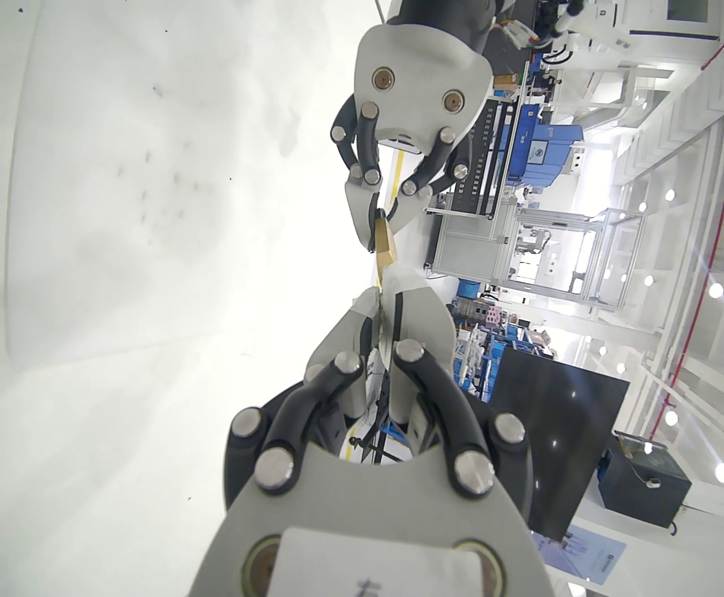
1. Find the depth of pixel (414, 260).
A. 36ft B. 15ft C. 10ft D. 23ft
C
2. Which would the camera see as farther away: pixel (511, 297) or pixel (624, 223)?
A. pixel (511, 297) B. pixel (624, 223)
A
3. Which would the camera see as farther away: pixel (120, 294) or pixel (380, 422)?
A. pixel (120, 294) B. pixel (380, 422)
B
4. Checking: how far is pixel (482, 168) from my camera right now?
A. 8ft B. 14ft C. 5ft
A
